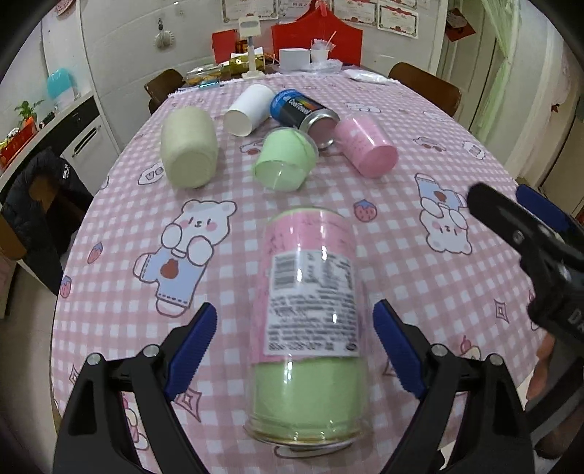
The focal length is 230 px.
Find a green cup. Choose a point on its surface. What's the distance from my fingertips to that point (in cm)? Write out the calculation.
Where the fingertips would meet: pixel (293, 302), depth ≈ 13.1 cm
Green cup: pixel (287, 160), depth ≈ 20.4 cm
Ahead = object depth - fingertip depth = 20.4 - 13.1 = 7.3 cm
Right of the fingertips ≈ -0.6 cm
Down from the fingertips ≈ -11.3 cm
Straight-line distance = √(ahead² + right² + down²) = √(7.3² + (-0.6)² + (-11.3)²) = 13.5 cm
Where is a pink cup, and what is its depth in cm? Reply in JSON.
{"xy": [367, 144], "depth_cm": 22.5}
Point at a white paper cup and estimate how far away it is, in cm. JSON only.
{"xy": [248, 109], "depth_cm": 29.0}
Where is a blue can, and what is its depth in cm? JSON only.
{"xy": [303, 113], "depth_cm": 24.9}
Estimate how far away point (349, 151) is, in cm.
24.9
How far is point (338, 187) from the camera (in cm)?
25.1
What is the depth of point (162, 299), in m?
0.17
